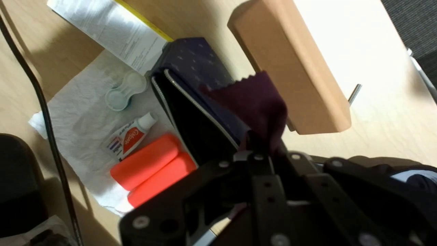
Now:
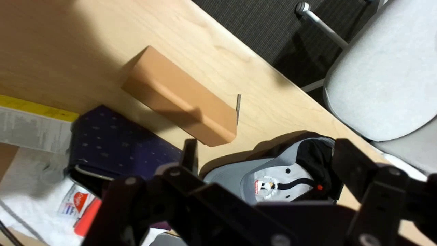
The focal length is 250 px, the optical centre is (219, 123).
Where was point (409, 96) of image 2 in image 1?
out of view
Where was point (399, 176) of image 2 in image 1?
on the gripper
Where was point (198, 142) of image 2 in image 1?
[285, 125]
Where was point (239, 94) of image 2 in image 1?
[359, 84]
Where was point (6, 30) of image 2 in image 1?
out of view
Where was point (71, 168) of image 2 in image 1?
[159, 71]
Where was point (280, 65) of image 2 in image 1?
hidden
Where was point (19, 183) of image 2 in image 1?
[82, 95]
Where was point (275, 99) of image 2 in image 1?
[400, 107]
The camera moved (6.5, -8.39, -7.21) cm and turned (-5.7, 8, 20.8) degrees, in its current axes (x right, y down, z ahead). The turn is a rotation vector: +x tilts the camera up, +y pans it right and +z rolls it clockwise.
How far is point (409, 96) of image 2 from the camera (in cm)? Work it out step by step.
Same point in image 1: out of view, so can't triangulate
Depth by eye ≈ 81.9 cm
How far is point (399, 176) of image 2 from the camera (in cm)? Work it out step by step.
Same point in image 1: it moves with the camera, so can't triangulate
Depth by eye ≈ 11.2 cm
